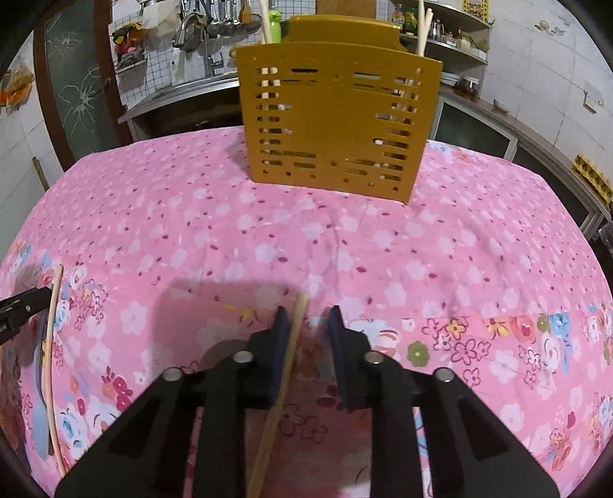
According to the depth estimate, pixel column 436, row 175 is 23 centimeters from the camera.
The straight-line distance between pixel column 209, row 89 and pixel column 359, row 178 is 80 centimeters.
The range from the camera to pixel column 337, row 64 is 12 centimeters.
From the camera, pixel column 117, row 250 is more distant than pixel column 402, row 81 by 3 centimeters.
